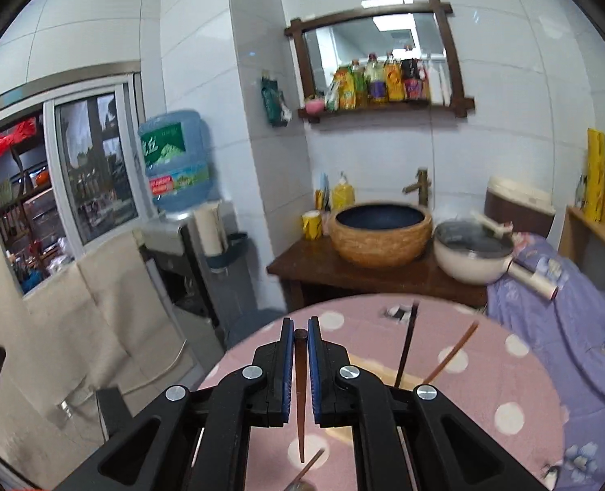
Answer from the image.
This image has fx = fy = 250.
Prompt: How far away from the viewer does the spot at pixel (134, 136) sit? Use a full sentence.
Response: The spot at pixel (134, 136) has a depth from the camera of 86.7 centimetres.

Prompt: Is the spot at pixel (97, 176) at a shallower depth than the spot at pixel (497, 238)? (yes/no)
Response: No

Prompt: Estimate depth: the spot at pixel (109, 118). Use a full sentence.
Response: The z-distance from the camera to the spot at pixel (109, 118) is 74.5 centimetres.

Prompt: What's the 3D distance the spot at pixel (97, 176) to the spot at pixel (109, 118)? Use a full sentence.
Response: The 3D distance between the spot at pixel (97, 176) and the spot at pixel (109, 118) comes to 26.6 centimetres.

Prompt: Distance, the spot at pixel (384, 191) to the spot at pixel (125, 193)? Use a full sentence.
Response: A straight line from the spot at pixel (384, 191) to the spot at pixel (125, 193) would be 118.3 centimetres long.

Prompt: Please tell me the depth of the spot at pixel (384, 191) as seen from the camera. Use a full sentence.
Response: From where the picture was taken, the spot at pixel (384, 191) is about 108.2 centimetres away.

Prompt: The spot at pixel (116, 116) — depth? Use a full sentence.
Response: The distance from the camera to the spot at pixel (116, 116) is 76.5 centimetres.

